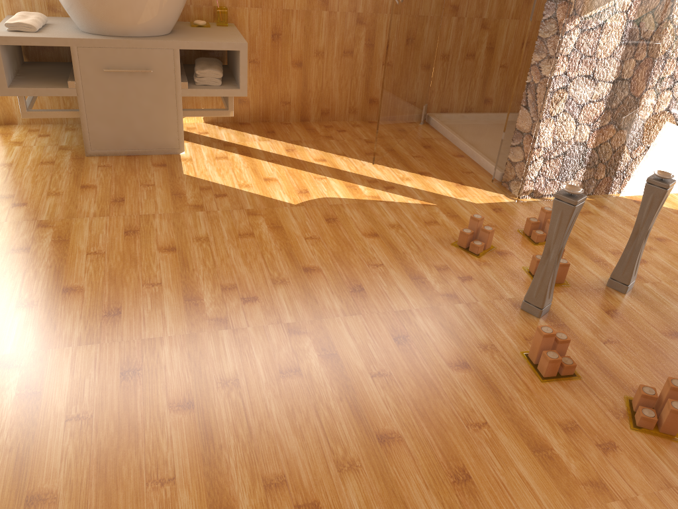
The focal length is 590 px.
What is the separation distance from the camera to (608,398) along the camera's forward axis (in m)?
1.75

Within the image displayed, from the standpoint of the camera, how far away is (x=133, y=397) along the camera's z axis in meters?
1.59

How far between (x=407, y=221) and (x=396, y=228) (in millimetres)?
101

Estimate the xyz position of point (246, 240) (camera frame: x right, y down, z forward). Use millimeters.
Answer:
(-372, -55, 2365)

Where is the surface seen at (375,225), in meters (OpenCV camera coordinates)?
(0.16, -0.13, 2.58)

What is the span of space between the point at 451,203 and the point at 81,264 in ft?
5.45

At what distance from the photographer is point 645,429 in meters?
1.65

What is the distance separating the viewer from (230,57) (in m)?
3.23

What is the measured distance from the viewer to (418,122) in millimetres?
3752

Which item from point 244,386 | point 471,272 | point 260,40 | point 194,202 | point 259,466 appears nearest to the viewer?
point 259,466

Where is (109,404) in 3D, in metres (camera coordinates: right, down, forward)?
(-0.61, 0.40, 1.56)

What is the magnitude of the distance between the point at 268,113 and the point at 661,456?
110 inches

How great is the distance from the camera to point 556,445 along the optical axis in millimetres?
1572

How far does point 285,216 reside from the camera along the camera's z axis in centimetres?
258

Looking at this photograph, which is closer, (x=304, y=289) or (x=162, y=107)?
(x=304, y=289)

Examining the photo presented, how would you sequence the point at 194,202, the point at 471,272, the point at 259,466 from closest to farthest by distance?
1. the point at 259,466
2. the point at 471,272
3. the point at 194,202

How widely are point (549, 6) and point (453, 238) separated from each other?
1.10m

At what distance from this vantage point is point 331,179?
2.97m

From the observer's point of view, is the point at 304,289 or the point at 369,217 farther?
the point at 369,217

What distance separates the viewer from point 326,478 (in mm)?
1420

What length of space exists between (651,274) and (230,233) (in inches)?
68.2

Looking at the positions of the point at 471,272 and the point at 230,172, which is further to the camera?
the point at 230,172

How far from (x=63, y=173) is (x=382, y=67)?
198cm
